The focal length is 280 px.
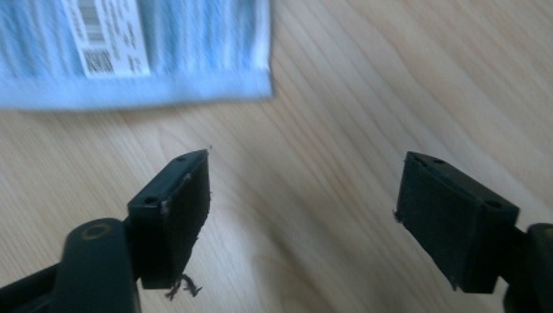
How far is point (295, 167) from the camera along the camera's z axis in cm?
13.3

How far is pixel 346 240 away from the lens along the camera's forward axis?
0.129 meters

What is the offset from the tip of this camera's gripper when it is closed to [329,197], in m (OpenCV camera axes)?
(0.016, 0.010, 0.019)

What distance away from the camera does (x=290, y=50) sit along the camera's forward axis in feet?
0.454

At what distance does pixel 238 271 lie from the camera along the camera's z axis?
131 millimetres

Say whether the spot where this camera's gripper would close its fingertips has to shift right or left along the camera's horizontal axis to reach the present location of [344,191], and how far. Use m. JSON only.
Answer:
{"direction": "right", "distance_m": 0.023}

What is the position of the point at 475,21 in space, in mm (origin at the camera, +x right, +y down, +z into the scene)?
(95, -65, 134)

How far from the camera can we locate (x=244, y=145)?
0.445ft

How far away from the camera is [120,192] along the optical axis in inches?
5.40

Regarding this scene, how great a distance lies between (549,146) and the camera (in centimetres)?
12.7

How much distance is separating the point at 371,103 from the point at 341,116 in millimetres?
15

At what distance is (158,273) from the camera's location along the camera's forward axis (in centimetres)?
6.8

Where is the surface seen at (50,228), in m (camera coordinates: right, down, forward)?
(-0.111, 0.035, 0.138)

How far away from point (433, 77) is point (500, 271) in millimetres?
95

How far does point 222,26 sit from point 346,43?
0.062 meters

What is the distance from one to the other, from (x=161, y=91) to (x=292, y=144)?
2.78 inches

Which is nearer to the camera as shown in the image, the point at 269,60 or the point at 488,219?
the point at 488,219

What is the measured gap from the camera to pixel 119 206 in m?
0.137

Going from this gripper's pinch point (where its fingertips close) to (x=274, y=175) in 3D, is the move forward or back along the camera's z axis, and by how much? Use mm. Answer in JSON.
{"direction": "forward", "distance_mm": 21}

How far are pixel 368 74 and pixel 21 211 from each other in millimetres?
183

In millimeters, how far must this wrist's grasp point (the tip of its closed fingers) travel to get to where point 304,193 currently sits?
22

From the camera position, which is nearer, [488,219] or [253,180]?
[488,219]

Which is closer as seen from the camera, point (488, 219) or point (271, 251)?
point (488, 219)

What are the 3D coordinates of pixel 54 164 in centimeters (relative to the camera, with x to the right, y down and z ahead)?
(-11.1, 0.4, 14.1)

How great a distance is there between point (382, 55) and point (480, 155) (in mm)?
65
